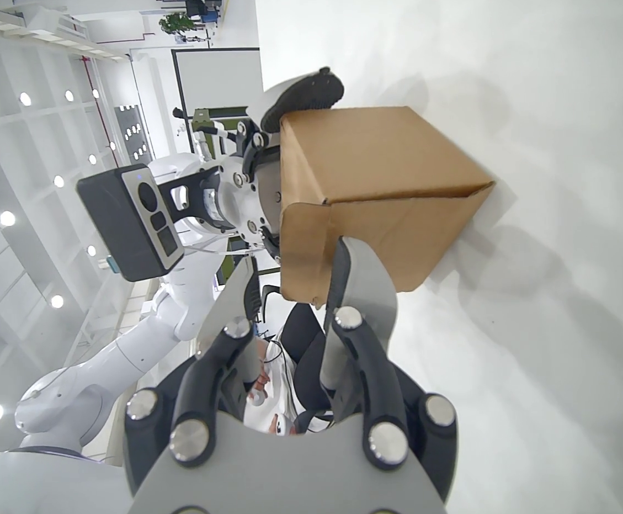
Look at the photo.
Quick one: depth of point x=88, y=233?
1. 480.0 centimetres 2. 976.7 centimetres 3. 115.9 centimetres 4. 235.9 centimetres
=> 1
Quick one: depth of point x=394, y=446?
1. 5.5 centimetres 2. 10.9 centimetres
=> 1
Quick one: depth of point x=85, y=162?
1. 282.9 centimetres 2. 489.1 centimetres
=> 2
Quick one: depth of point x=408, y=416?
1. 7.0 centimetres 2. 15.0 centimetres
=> 1
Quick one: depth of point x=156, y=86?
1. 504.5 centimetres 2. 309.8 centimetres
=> 1
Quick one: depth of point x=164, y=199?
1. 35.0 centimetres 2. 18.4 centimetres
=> 2
